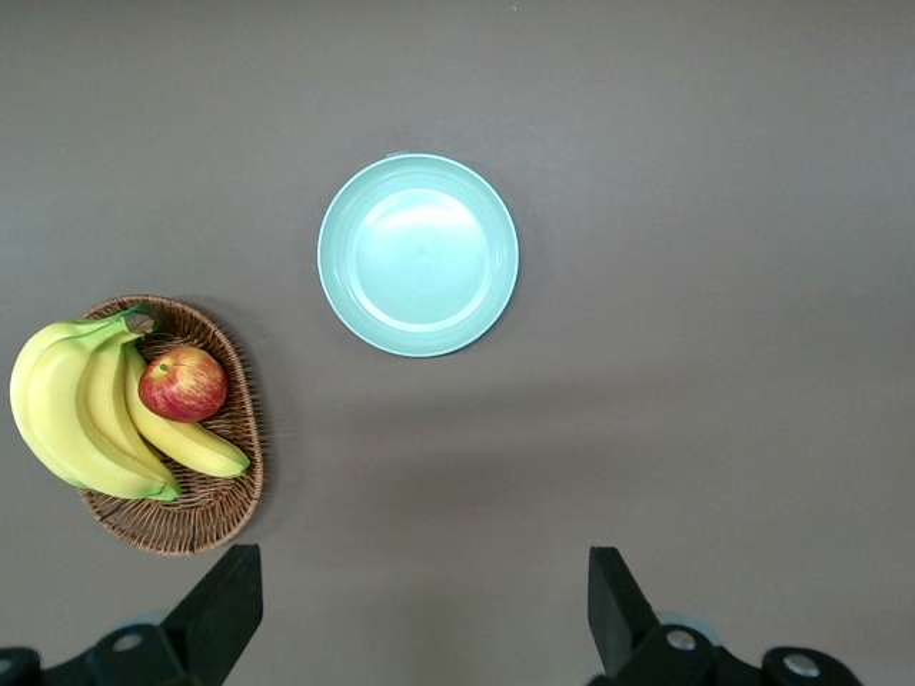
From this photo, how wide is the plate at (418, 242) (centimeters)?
approx. 19.9 centimeters
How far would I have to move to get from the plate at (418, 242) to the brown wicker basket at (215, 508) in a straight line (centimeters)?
approx. 36.2 centimeters
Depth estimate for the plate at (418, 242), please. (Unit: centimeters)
approx. 56.1 centimeters
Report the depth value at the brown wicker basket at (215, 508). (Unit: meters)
approx. 0.601 meters
